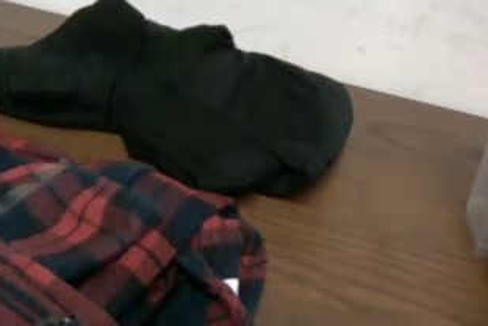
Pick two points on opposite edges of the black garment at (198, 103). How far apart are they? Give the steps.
Real size ≈ 25.9 cm
Opposite edges: (37, 42), (337, 156)
Size in the image = √((337 − 37)² + (156 − 42)²) = 321 px
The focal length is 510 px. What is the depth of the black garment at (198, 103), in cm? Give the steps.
Depth = focal length × real size ÷ size in the image = 510 × 25.9 ÷ 321 = 41.1 cm
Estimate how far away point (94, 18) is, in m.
0.432
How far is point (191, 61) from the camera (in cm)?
43.1
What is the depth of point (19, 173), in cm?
28.2
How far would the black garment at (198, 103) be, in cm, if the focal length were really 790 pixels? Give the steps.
Depth = focal length × real size ÷ size in the image = 790 × 25.9 ÷ 321 = 63.7 cm
